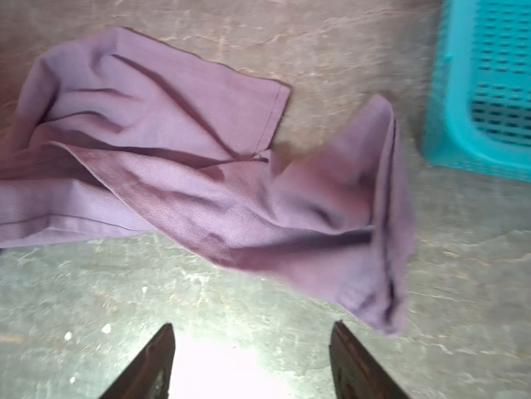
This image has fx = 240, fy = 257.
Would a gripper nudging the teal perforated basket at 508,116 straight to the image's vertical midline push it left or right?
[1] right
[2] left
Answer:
2
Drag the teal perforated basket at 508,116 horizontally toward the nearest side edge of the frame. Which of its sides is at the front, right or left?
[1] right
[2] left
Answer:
1
